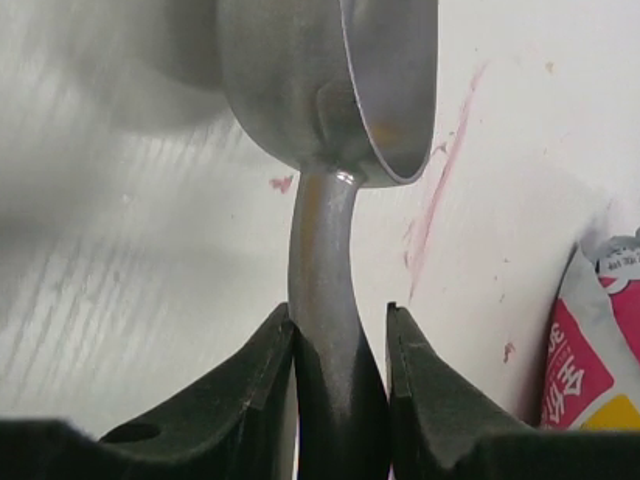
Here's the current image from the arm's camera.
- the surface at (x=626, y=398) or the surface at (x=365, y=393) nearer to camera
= surface at (x=365, y=393)
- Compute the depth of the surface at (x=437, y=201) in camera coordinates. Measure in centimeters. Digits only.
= 27.2
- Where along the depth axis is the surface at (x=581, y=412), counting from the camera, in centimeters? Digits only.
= 36.8
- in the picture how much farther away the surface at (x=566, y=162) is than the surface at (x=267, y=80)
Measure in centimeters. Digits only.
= 24.1
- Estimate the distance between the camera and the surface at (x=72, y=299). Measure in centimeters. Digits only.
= 16.2
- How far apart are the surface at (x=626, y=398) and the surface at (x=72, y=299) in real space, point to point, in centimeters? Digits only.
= 31.6
